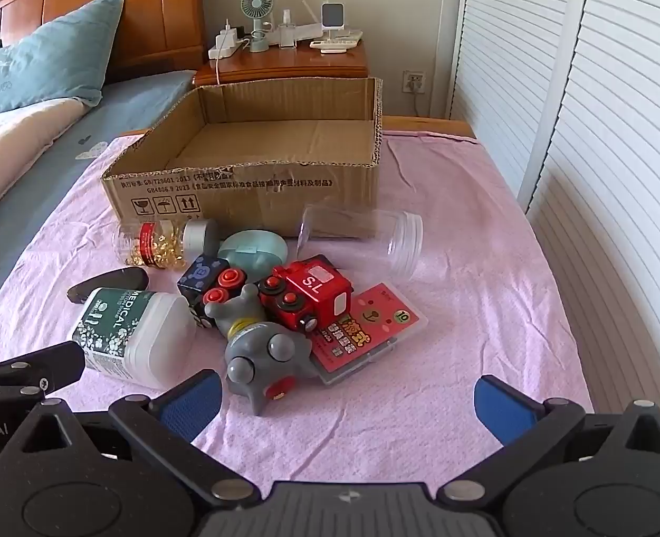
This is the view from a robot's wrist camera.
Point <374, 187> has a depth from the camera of 30.1 cm.
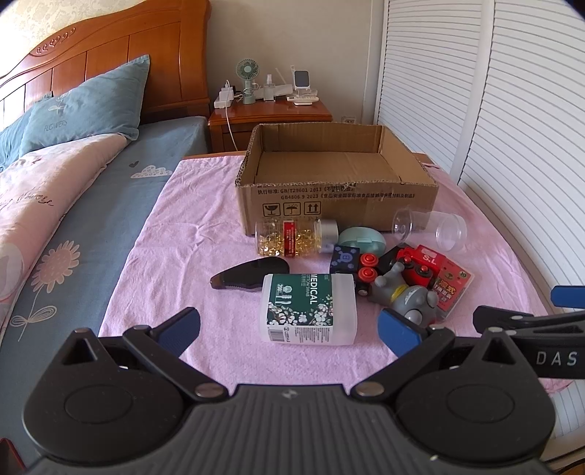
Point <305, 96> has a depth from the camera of 105.1 cm.
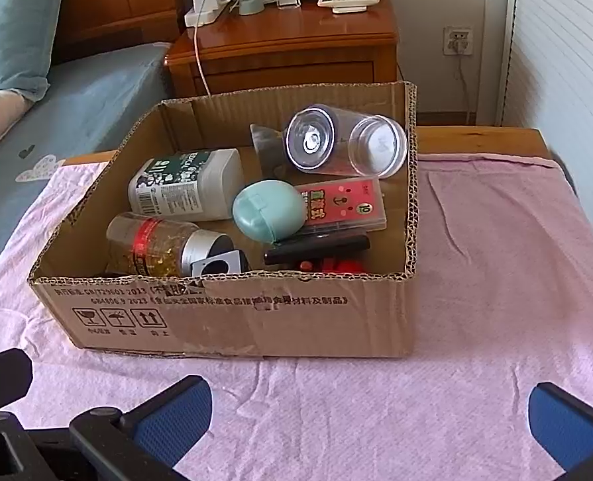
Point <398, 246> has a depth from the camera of 34.1 cm.
